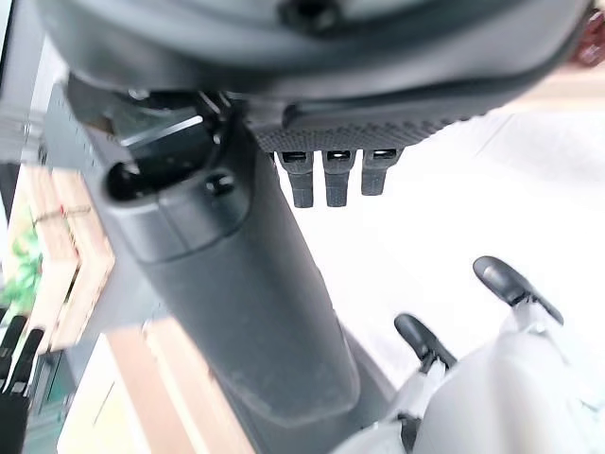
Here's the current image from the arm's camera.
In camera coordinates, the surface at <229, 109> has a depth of 2 inches.
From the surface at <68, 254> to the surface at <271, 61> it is 34 inches.
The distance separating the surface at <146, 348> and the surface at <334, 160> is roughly 21 inches.
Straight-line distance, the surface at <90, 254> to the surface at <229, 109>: 33 inches.
